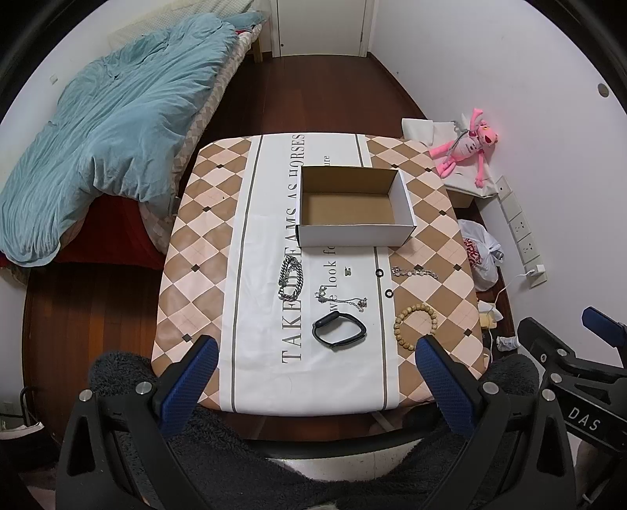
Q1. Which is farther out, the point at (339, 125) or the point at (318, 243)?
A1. point at (339, 125)

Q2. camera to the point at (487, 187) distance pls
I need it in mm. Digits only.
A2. 758

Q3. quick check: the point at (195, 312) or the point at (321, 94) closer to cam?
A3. point at (195, 312)

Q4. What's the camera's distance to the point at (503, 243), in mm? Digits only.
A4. 745

